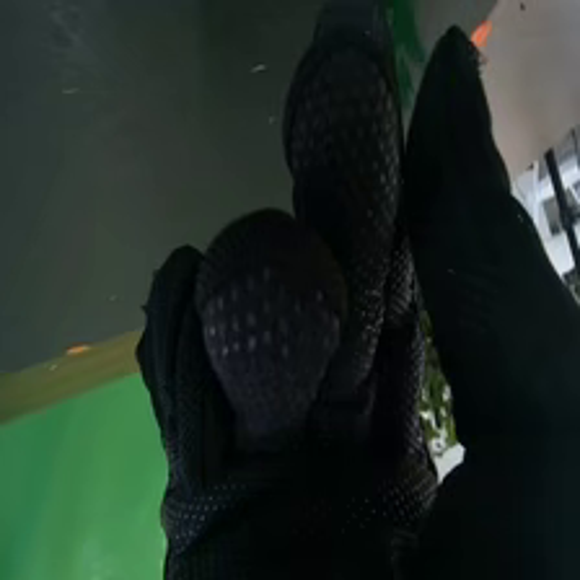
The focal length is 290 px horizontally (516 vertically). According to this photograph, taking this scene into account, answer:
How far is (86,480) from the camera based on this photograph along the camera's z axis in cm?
109.1

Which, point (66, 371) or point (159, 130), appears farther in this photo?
point (66, 371)

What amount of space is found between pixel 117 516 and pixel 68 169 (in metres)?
1.202

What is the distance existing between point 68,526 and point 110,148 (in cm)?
126.7

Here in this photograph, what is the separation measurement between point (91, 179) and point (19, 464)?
1.309 meters

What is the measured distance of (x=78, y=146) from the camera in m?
0.152

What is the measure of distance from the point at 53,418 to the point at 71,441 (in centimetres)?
8.4

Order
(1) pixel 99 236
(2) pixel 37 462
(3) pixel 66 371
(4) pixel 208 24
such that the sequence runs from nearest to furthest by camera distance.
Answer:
1. (4) pixel 208 24
2. (1) pixel 99 236
3. (3) pixel 66 371
4. (2) pixel 37 462

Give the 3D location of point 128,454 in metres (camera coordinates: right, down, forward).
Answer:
(-0.642, 0.365, 1.133)

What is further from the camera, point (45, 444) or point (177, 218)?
point (45, 444)

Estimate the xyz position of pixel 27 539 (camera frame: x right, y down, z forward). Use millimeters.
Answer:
(-936, 499, 1026)

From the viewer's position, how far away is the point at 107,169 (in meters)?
0.167

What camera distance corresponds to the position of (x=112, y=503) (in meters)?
1.099

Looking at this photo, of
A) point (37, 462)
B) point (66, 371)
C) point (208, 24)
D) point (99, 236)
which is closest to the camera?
point (208, 24)

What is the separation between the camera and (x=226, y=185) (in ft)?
0.694

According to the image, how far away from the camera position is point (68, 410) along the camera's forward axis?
1.112 meters

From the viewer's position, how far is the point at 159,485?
1139 millimetres

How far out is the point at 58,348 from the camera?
27.9 cm

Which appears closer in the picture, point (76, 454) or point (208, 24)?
point (208, 24)

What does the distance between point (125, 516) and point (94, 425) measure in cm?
23.1

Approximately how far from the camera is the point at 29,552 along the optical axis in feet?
3.351

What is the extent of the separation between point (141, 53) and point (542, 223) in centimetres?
300.9

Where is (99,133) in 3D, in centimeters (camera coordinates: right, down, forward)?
(-10.1, -4.5, 15.1)
